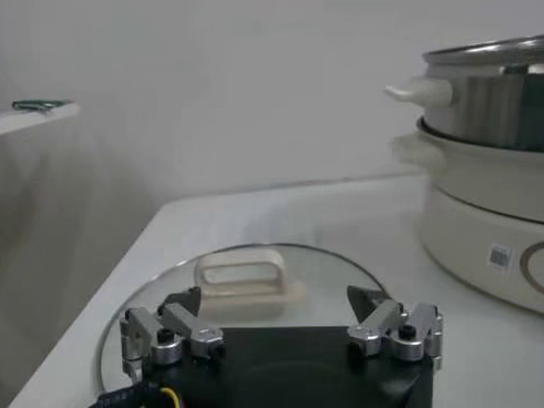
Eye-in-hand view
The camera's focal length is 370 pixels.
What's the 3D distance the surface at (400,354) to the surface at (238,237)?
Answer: ~0.398 m.
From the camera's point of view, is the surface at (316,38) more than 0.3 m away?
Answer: Yes.
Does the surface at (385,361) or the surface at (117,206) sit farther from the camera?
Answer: The surface at (117,206).
